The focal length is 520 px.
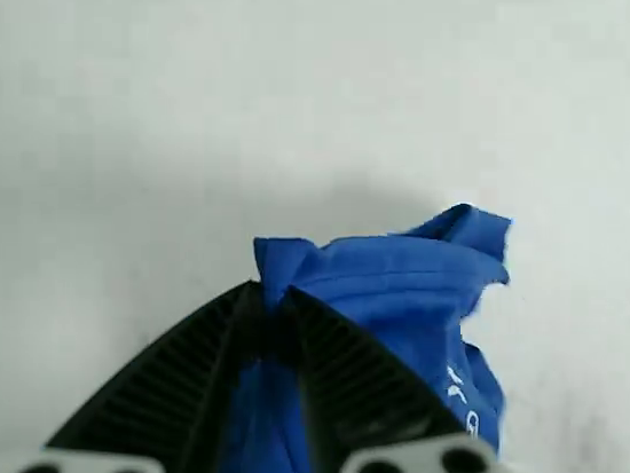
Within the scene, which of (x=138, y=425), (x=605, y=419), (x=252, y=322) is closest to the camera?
(x=138, y=425)

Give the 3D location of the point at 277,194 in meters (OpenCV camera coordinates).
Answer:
(-0.022, -0.025, 0.309)

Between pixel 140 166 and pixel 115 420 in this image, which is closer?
pixel 115 420

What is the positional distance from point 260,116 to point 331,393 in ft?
0.82

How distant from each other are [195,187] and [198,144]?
0.03 metres

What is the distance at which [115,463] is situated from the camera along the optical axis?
7.4cm

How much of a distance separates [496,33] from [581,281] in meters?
0.17

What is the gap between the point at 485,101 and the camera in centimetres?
32.8

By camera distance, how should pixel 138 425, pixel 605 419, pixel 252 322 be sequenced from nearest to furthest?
pixel 138 425 < pixel 252 322 < pixel 605 419

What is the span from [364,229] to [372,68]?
10.6cm

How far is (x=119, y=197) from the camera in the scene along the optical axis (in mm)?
303

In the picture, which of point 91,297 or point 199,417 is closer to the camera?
point 199,417

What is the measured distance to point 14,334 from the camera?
0.28 meters

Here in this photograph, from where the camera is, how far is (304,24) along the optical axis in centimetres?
33.5

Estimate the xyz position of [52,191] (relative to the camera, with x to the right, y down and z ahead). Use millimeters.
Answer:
(-156, -27, 302)

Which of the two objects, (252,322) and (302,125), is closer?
(252,322)

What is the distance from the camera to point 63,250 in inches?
11.62

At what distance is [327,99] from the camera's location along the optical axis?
0.32 metres

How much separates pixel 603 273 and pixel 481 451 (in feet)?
0.89

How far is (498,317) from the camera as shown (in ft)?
0.98

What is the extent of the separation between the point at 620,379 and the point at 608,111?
16.2 cm

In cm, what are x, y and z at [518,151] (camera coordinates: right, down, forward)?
(12.4, -5.2, 32.2)

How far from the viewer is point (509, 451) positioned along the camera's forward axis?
0.28m
